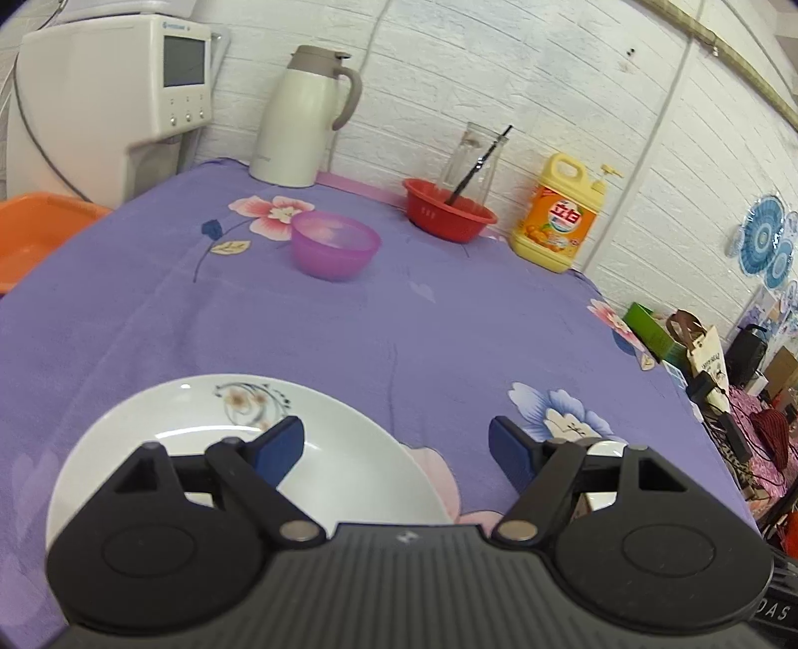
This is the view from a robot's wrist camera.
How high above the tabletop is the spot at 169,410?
around 0.031 m
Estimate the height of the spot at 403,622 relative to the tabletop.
around 0.134 m
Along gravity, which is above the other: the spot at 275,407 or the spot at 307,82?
the spot at 307,82
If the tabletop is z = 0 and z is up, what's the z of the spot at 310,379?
around 0.000 m
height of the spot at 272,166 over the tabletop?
around 0.026 m
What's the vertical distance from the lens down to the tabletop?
around 0.186 m
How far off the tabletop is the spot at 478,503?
around 0.000 m
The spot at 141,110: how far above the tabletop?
around 0.103 m
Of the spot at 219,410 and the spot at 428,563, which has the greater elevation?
the spot at 428,563
